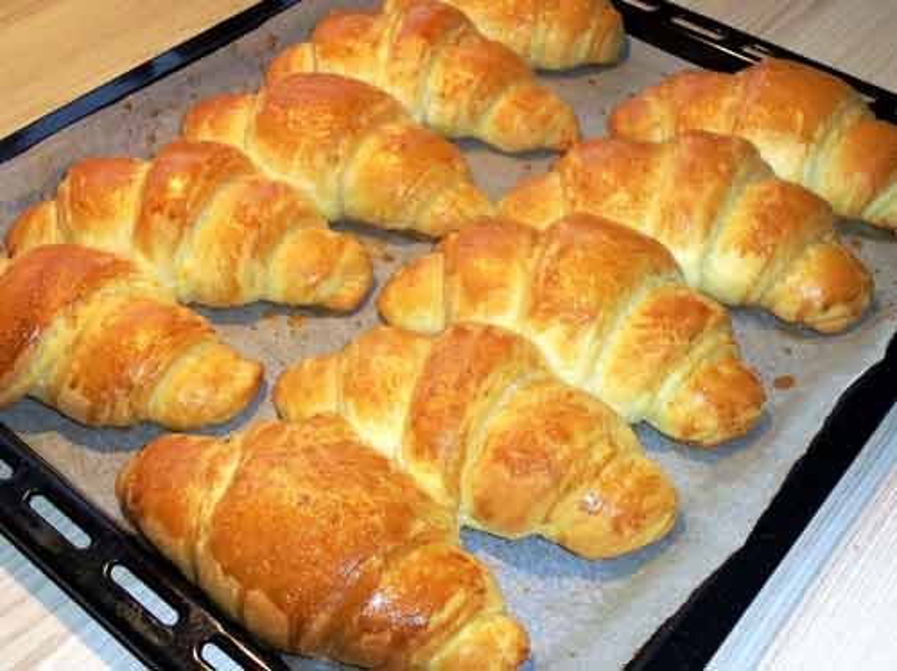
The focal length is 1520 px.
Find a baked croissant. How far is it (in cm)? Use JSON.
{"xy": [490, 436], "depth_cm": 50.9}
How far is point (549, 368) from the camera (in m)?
0.54
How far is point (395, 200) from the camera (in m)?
0.61
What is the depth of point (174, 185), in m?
0.57
